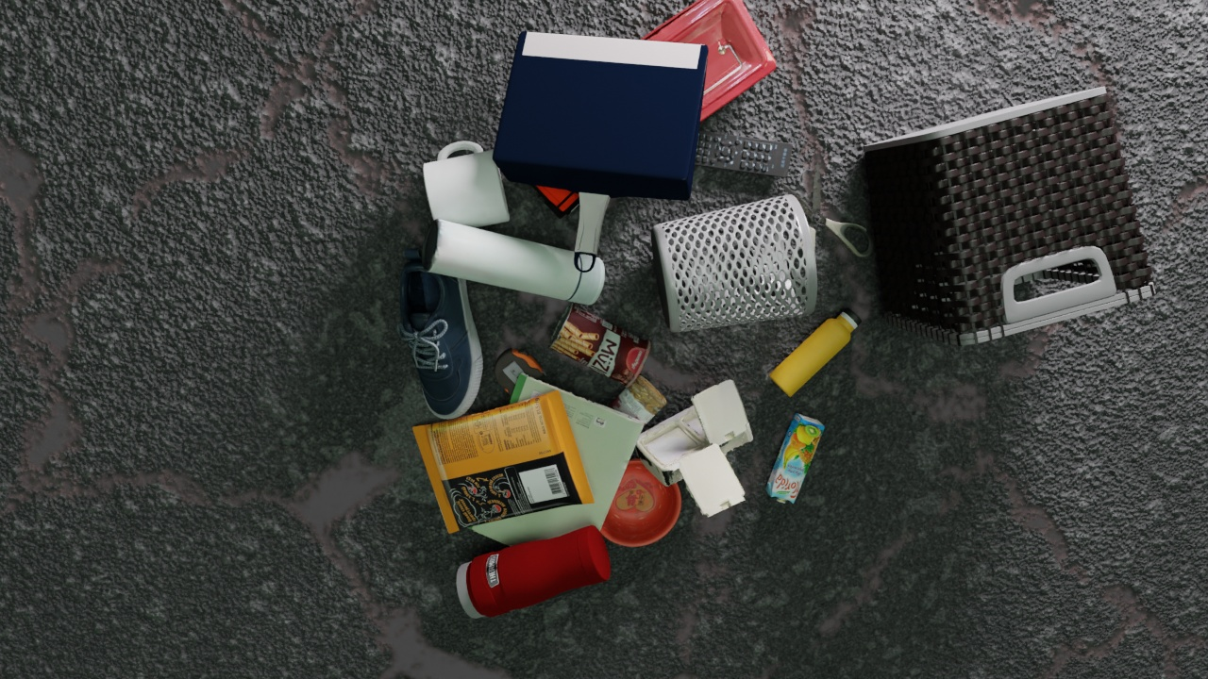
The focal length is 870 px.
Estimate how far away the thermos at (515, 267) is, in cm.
110.0
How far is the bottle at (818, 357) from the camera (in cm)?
120.6
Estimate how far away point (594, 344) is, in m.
1.129
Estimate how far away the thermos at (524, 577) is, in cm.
119.1
